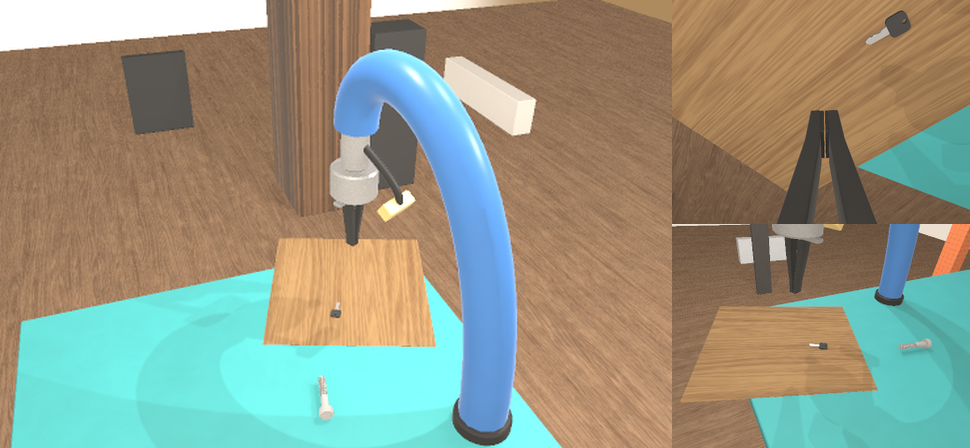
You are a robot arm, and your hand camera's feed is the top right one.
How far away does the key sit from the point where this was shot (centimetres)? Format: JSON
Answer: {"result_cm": 22.3}
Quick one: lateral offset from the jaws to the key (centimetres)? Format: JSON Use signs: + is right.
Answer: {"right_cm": 6.2}
